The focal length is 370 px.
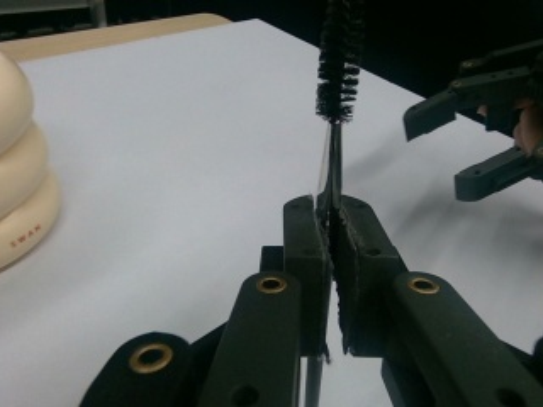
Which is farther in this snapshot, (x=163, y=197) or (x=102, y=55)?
(x=102, y=55)

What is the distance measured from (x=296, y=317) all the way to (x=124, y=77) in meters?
0.39

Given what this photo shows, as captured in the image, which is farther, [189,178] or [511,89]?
[189,178]

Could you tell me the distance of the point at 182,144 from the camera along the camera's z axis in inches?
12.83

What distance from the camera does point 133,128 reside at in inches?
13.00

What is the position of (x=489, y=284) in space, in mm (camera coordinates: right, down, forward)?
(167, 62, 272)

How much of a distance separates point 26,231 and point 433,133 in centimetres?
40.5

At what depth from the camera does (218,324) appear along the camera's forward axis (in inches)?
8.37

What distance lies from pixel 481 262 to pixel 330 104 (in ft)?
0.83

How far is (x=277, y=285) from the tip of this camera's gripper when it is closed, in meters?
0.04

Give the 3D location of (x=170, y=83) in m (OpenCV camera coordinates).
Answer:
(-0.107, -0.128, 0.399)

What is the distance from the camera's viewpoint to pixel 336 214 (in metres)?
0.11

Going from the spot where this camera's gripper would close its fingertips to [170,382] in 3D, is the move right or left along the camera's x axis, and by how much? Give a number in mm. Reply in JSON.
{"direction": "left", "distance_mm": 30}

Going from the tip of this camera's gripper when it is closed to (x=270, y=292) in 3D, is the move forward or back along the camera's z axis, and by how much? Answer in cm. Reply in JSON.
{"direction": "back", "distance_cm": 4.2}

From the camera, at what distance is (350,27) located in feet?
0.30

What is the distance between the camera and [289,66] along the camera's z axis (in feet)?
1.60

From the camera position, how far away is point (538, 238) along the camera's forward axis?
0.32 metres

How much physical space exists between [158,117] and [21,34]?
195.6 cm

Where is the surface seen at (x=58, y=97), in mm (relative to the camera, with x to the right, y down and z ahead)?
(-193, -96, 344)

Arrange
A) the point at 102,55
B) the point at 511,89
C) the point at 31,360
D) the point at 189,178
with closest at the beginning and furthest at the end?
the point at 31,360
the point at 511,89
the point at 189,178
the point at 102,55

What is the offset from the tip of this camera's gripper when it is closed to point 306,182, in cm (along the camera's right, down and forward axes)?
(1.4, -2.6, 20.7)

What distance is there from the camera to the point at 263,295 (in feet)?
0.23

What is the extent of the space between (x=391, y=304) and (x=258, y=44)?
1.682 feet

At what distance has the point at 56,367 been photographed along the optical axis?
183mm

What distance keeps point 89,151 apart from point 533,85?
32.5 centimetres

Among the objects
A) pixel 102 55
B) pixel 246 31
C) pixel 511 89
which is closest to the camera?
pixel 511 89
